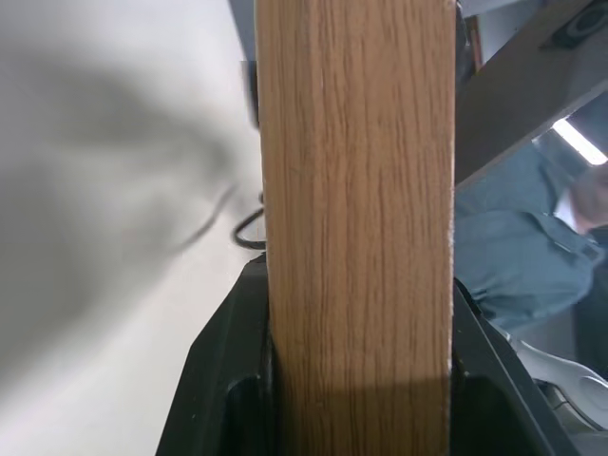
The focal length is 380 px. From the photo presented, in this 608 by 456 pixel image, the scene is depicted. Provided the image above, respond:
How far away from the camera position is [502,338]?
0.065 metres

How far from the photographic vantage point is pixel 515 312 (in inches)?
34.42

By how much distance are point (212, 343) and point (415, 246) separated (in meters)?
0.037

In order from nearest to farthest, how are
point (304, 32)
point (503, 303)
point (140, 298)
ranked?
point (304, 32) → point (140, 298) → point (503, 303)

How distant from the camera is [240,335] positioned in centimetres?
6.3

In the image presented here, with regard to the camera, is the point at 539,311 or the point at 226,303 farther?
the point at 539,311

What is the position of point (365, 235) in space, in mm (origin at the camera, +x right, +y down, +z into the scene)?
(9, 1, 57)

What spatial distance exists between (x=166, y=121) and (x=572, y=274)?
968mm

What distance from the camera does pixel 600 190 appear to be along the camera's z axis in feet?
2.773

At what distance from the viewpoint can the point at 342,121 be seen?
5.6 cm

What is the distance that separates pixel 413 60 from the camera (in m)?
0.055

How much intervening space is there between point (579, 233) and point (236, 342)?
1.042 m

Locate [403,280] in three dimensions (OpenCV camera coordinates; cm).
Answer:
(1.5, 0.8, 5.7)

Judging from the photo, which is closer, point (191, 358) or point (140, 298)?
point (191, 358)

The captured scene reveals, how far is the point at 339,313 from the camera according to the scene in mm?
57

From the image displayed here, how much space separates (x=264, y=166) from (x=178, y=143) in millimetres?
224

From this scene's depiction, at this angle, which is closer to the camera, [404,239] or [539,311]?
[404,239]

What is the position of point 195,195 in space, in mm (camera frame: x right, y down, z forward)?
(-79, -25, 273)

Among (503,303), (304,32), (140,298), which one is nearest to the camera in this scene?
(304,32)

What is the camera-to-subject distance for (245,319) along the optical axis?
0.067m

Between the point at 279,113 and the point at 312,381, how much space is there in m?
0.042

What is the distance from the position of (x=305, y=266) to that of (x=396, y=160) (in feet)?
0.069

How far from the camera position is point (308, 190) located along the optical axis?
0.057 metres
